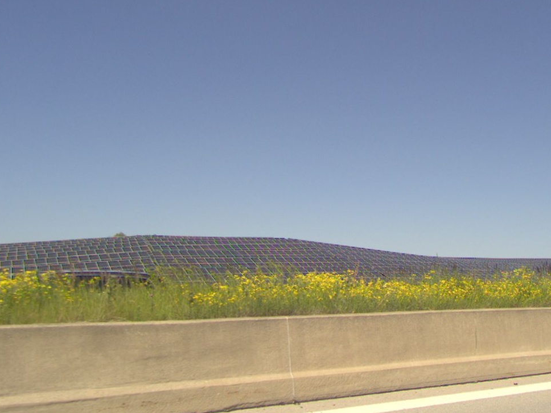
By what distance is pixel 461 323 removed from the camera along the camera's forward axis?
23.6 feet

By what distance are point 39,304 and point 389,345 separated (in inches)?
158

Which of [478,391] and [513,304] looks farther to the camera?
[513,304]

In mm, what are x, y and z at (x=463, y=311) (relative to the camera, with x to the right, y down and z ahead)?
(2530, 1347, 7234)

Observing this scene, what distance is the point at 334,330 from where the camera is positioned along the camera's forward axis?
253 inches

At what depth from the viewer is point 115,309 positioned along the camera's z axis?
19.6 feet

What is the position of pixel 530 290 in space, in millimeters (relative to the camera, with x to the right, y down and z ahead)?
(3955, 1235, 8243)

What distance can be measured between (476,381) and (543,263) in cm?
546

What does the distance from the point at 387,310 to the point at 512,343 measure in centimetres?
214

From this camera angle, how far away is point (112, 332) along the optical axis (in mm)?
5456

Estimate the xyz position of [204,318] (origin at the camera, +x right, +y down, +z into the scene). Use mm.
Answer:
(-749, 1147, 6002)

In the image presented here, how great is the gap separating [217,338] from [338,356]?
1.48 metres

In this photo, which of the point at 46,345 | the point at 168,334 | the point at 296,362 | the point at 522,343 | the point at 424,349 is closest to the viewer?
the point at 46,345

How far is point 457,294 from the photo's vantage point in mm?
7966

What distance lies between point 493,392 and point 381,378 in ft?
4.41

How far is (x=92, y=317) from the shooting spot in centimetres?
568

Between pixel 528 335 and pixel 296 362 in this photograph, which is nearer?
pixel 296 362

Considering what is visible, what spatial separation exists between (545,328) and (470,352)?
1.59 metres

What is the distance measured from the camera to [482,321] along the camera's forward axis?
24.0 ft

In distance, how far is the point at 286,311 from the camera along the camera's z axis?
6.47 metres

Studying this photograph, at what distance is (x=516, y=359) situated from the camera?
737cm

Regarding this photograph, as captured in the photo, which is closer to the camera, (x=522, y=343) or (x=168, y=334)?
(x=168, y=334)

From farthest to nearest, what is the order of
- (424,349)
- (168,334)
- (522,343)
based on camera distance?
(522,343)
(424,349)
(168,334)
